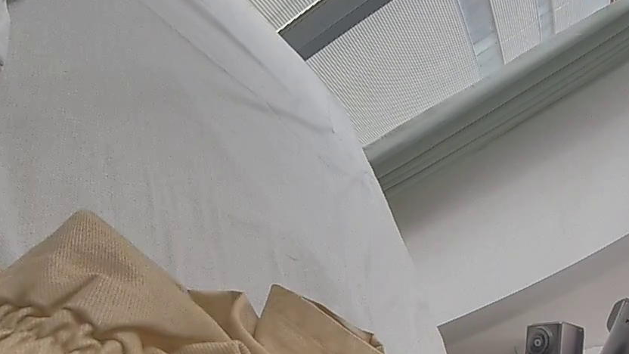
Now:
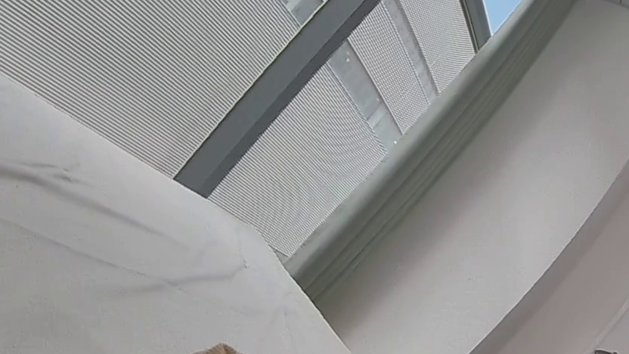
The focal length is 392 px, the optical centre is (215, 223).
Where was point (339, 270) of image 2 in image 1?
[414, 171]
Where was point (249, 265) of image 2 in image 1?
[334, 132]
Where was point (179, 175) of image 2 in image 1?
[283, 31]
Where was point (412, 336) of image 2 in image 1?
[460, 261]
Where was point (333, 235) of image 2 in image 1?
[415, 137]
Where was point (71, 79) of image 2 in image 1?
out of view
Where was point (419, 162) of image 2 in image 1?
[521, 92]
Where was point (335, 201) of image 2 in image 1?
[426, 104]
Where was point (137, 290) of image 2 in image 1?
[243, 103]
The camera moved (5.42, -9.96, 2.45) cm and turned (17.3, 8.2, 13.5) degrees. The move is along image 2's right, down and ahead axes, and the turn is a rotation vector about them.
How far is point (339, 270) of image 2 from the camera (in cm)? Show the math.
Same point in image 1: (414, 171)
Lens distortion: too large to triangulate
Depth by eye ≈ 202.1 cm
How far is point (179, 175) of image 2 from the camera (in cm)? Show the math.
Same point in image 1: (283, 31)
Lens distortion: too large to triangulate
Depth by eye ≈ 154.6 cm
